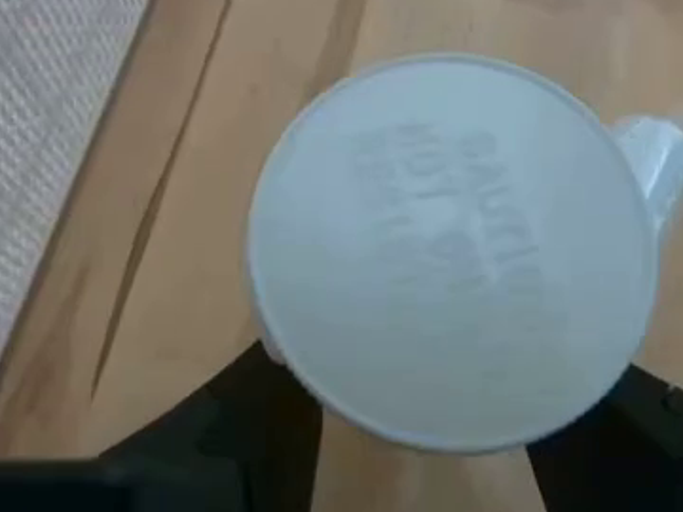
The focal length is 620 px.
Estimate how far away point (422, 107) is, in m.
0.072
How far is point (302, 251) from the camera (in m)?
0.067
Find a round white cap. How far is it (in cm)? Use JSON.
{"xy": [452, 241], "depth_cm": 6.8}
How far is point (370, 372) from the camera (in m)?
0.064
